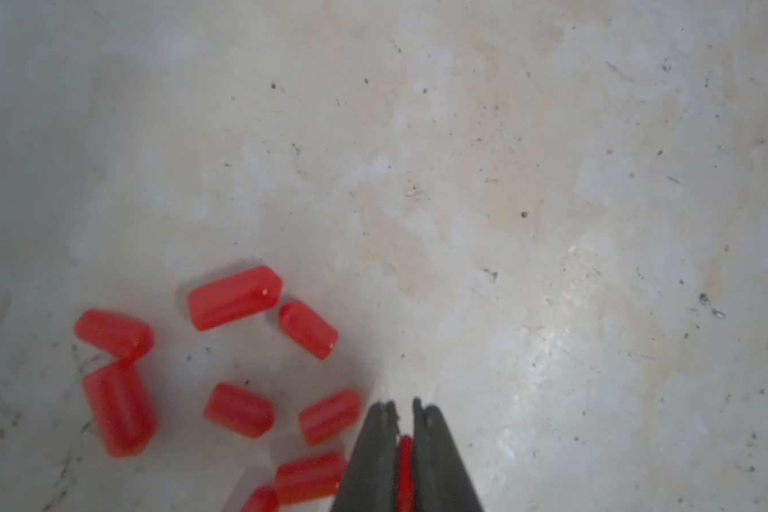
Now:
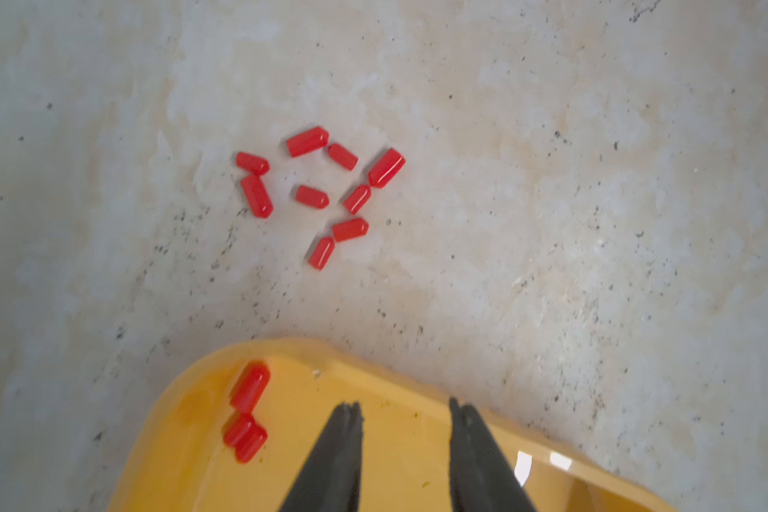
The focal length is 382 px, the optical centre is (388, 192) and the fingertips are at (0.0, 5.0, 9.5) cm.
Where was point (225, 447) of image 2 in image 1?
out of view
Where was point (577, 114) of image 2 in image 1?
[740, 264]
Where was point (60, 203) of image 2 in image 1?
out of view
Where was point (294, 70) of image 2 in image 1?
[222, 136]
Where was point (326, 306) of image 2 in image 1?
out of view
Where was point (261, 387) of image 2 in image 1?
out of view
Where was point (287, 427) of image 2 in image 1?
out of view
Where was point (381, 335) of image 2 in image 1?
out of view
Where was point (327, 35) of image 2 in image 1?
[294, 67]
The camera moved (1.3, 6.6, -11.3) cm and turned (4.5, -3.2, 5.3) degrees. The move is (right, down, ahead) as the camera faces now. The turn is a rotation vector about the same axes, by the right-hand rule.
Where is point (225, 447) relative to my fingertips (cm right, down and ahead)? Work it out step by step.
Same point in image 1: out of view, so can't triangulate
Depth ≈ 19.9 cm
Right of the camera ≈ -8.5 cm
Down from the camera ≈ 12.4 cm
Offset = (right, down, depth) - fingertips = (-8.5, 12.4, 19.9) - (0.0, 5.0, 9.5) = (-8.5, 7.4, 10.4) cm
If I closed now, would that point be between the fingertips? no
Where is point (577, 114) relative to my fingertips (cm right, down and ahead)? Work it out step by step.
Same point in image 1: (740, 264)
Lens distortion: small
Corrected for the turn = (740, 264) rotated by (-4.5, 3.2, -5.3) degrees = (795, 264)
Disparity in x = 795 - 577 = 218 px
Pixels from centre = 795 - 388 = 407 px
Depth = (focal length · move right - pixels from centre · move ahead) / disparity = (382 · 1.3 - 407 · (-11.3)) / 218 = (496.6 - (-4599.1)) / 218 = 5095.7 / 218 = 23.4 cm
Right of the camera ≈ 11.6 cm
Down from the camera ≈ -4.5 cm
Offset = (right, down, depth) - fingertips = (11.6, -4.5, 23.4) - (0.0, 5.0, 9.5) = (11.6, -9.5, 13.9) cm
If I closed now, would that point be between the fingertips? no
